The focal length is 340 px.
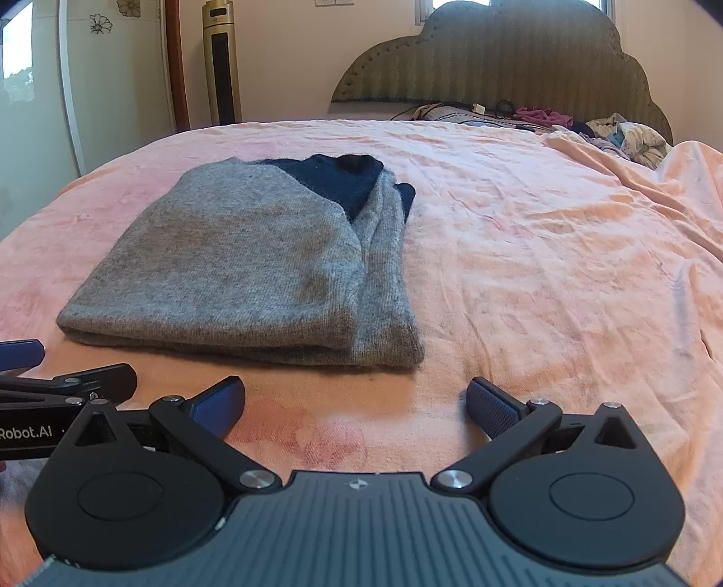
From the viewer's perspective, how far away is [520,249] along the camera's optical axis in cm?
23.4

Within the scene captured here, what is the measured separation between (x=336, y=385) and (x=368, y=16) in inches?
62.68

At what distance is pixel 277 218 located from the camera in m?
0.22

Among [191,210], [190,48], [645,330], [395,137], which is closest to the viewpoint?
[645,330]

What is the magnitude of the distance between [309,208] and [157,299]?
0.394 ft

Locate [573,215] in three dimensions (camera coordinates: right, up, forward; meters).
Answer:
(0.222, 0.090, 0.285)

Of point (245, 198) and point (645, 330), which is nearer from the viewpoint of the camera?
point (645, 330)

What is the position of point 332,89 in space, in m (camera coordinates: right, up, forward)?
(-0.108, 0.959, 1.291)

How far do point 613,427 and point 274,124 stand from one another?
820 millimetres

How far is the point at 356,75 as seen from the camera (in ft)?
4.04

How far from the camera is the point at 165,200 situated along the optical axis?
235mm

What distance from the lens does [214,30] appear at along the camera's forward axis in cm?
91.3

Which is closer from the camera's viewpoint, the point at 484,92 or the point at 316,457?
the point at 316,457

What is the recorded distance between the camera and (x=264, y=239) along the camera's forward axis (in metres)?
0.21

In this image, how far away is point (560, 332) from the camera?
16.5 centimetres

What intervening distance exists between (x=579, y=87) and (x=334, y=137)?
1.55m

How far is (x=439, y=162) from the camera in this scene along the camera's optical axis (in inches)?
16.49

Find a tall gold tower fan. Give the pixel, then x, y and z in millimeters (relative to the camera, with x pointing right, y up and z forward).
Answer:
(222, 63), at (-537, 954, 1013)
